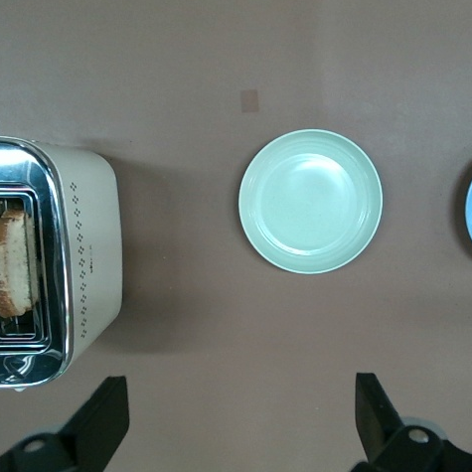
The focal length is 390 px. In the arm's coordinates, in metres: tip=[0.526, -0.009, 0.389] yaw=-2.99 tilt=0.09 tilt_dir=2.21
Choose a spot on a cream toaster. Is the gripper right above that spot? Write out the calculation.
Cream toaster: at (87, 244)
Going straight down, the gripper lands at: (249, 238)
Error right in the image ≈ -0.176 m
Error up in the image ≈ 0.016 m
Image right, in the arm's axes = (cos(yaw), sin(yaw)) = (cos(-2.99), sin(-2.99)) = (-0.989, -0.151)
Image up, in the arm's axes = (-sin(yaw), cos(yaw)) = (0.151, -0.989)
Move = error right × image right + error up × image up = -0.176 × (-0.989, -0.151) + 0.016 × (0.151, -0.989) = (0.176, 0.011) m
New position = tip + move = (0.526, -0.009) + (0.176, 0.011) = (0.702, 0.002) m
Length of the move = √(0.176² + 0.011²) = 0.176 m
Lined up (within 0.02 m)? 0.176 ≥ 0.02, so no
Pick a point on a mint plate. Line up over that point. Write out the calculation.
Mint plate: at (312, 201)
Going straight down, the gripper lands at: (249, 238)
Error right in the image ≈ 0.090 m
Error up in the image ≈ 0.048 m
Image right, in the arm's axes = (cos(yaw), sin(yaw)) = (cos(-2.99), sin(-2.99)) = (-0.989, -0.151)
Image up, in the arm's axes = (-sin(yaw), cos(yaw)) = (0.151, -0.989)
Move = error right × image right + error up × image up = 0.090 × (-0.989, -0.151) + 0.048 × (0.151, -0.989) = (-0.082, -0.061) m
New position = tip + move = (0.526, -0.009) + (-0.082, -0.061) = (0.444, -0.070) m
Length of the move = √((-0.082)² + (-0.061)²) = 0.102 m
Lined up already (within 0.02 m)? 0.102 ≥ 0.02, so no
